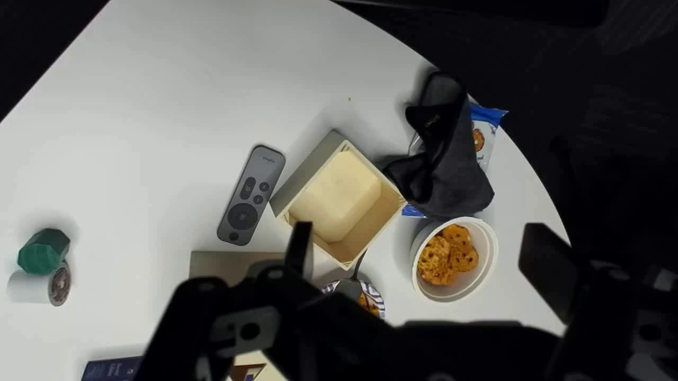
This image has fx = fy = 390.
Question: Would you mind estimating how wide the remote is (centimeters)? Tell me briefly.
Answer: Maybe 4.6 centimetres.

Question: depth of the remote
(in centimeters) Answer in a sentence.
Answer: That's 52.3 centimetres.

Question: how long is the remote actually, not in the image
(in centimeters) Answer in a sentence.
Answer: My estimate is 14.4 centimetres.

Question: How far is the open wooden box located at (306, 172) away from the remote located at (251, 196) (centimeters)? Tell me briefly.
Answer: ~8.3 centimetres

